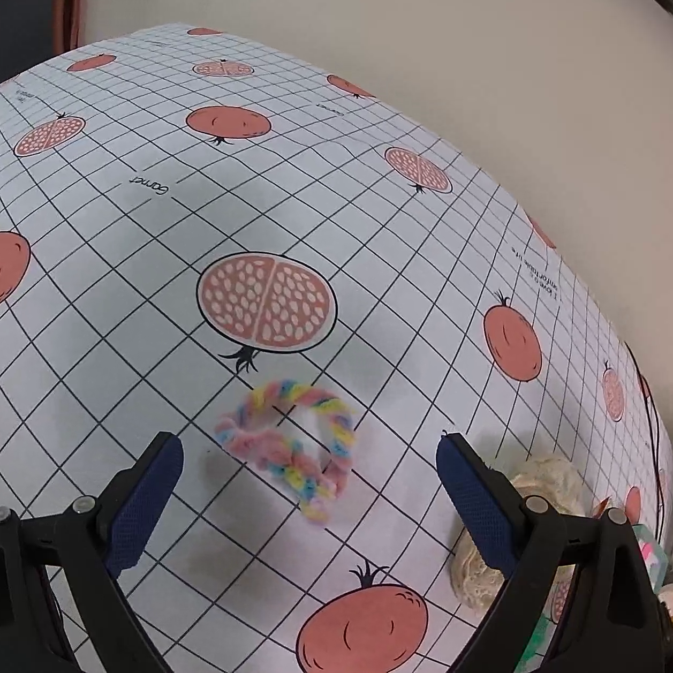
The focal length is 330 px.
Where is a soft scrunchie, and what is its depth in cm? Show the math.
Position in the image: (277, 454)
Edge pixels: (270, 473), (334, 396)
Apparent span = √((334 − 270)² + (473 − 396)²) = 100 px
Real span ≈ 4.4 cm
Distance from the camera = focal length × real span / apparent span = 330 × 4.4 / 100 = 14.5 cm
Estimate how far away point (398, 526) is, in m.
0.138
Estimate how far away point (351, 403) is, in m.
0.157
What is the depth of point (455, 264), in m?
0.223
